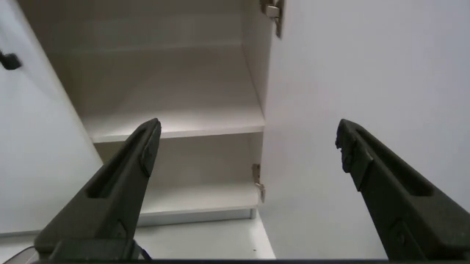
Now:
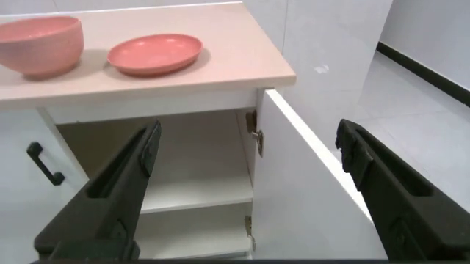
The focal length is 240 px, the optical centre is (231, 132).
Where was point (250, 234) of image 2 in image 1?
[258, 182]
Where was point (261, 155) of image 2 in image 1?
[279, 37]
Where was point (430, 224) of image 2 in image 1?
on the gripper
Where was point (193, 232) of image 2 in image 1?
[192, 184]
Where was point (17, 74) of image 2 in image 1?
out of view
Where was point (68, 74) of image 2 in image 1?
out of view
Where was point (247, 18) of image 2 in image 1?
out of view
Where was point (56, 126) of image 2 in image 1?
out of view
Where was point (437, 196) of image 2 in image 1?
on the gripper
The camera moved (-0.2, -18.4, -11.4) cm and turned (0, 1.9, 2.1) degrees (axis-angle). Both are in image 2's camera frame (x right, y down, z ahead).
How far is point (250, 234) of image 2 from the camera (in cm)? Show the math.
Same point in image 1: (258, 182)
Lens distortion: small
Without the rotation = (258, 182) rotated by (0, -1.9, -2.1) degrees = (252, 181)
Parallax in y = 181 - 234 = -53 px
Pixels from centre = 181 - 132 = 49 px
Depth = (focal length × move down - pixels from centre × move ahead) / parallax = (240 × (-18.4) - 49 × (-11.4)) / (-53) = (-4416 - (-558.6)) / (-53) = -3857.4 / (-53) = 72.8 cm
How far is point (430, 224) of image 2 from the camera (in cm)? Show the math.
Same point in image 1: it moves with the camera, so can't triangulate
Depth by eye ≈ 6.5 cm
